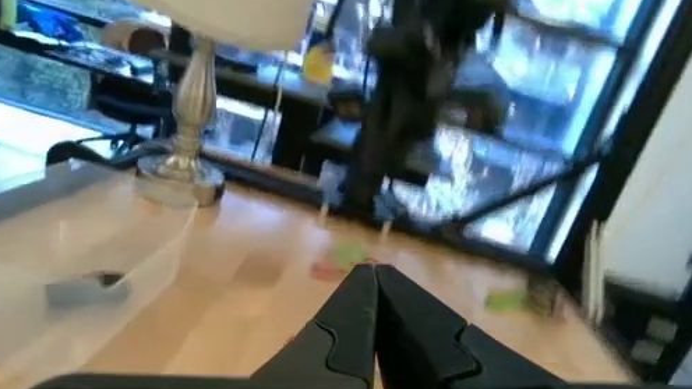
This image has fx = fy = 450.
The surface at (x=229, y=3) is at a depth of 49.4 cm.
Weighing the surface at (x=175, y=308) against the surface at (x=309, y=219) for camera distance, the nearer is the surface at (x=175, y=308).
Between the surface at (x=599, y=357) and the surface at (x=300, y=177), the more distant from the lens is the surface at (x=300, y=177).
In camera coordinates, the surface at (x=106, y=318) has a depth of 32.2 cm.
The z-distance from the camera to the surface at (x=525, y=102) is 288.0 cm.
